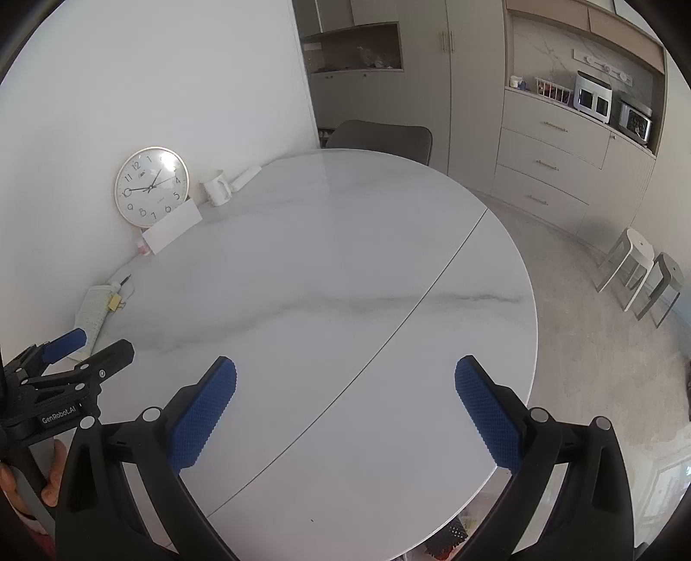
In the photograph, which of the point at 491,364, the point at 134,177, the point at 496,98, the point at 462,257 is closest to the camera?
the point at 491,364

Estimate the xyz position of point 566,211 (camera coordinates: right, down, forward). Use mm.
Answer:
(1645, -540, 1404)

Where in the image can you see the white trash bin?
(445, 543)

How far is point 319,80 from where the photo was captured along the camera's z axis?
2077mm

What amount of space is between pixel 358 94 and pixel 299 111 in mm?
1456

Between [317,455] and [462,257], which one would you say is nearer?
[317,455]

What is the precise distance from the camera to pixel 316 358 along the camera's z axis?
1.312 ft

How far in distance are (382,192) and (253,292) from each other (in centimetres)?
42.8

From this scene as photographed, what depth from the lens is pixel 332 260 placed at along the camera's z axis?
537 millimetres

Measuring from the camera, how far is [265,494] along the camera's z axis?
265 mm

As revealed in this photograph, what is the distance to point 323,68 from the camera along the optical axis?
211.1cm

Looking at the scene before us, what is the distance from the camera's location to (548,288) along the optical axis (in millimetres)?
1256

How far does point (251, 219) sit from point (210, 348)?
1.268 feet

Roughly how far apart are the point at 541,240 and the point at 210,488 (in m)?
2.13

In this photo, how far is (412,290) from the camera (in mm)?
461

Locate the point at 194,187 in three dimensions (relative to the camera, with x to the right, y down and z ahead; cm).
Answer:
(-51.7, -33.7, 77.1)

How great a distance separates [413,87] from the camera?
63.34 inches

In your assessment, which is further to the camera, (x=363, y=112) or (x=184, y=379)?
(x=363, y=112)
